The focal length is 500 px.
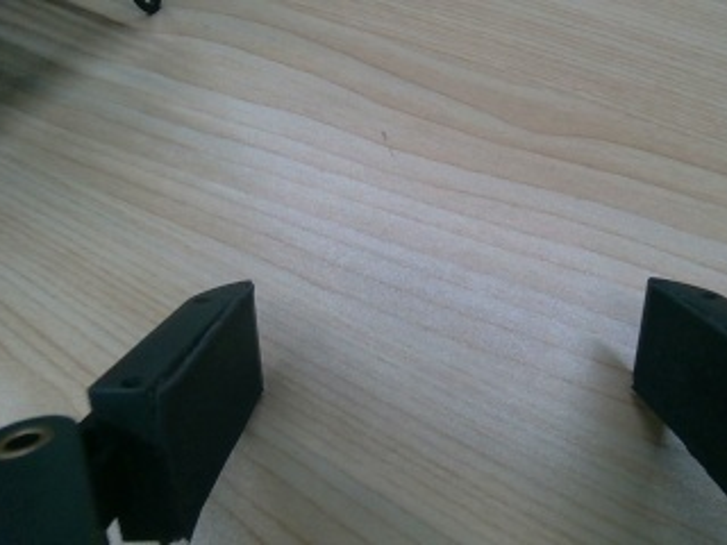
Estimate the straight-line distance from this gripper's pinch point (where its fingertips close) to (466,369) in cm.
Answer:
3.4

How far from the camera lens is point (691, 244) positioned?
0.463 feet

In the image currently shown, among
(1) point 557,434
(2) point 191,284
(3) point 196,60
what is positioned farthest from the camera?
(3) point 196,60

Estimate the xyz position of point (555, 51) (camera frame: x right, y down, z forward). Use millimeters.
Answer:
(72, -84, 179)

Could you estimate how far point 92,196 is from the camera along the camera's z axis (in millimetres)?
178

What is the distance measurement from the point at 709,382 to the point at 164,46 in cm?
21.6

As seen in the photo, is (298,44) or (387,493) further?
(298,44)

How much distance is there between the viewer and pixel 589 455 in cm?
12.3

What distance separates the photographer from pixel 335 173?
168mm

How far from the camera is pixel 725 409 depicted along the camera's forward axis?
7.6cm

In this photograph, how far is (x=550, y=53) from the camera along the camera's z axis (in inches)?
7.07

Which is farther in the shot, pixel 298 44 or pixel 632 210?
pixel 298 44

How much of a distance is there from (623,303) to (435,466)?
0.07 meters

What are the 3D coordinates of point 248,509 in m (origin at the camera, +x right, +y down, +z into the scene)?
(-0.029, 0.061, 0.130)

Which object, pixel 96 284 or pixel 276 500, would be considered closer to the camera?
pixel 276 500

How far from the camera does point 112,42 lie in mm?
210

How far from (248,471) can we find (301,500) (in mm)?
16

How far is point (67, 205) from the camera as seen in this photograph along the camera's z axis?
0.584 ft

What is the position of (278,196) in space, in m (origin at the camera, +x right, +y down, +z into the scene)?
(-0.028, -0.025, 0.168)

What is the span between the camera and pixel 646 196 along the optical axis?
15.0 centimetres

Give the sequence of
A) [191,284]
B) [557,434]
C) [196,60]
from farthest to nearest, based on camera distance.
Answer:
[196,60] > [191,284] > [557,434]

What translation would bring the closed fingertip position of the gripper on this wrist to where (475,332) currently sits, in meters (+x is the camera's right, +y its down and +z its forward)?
(0.013, 0.011, 0.029)

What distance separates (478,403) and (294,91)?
12.9 centimetres

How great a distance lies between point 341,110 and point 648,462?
0.481 feet

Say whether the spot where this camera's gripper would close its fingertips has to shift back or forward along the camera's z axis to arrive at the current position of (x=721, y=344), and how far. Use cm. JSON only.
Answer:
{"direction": "back", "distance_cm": 3.5}

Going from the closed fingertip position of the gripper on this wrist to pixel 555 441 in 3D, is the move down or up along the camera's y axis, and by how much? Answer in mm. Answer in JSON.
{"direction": "down", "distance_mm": 38}

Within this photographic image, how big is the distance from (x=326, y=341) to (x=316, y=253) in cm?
2.9
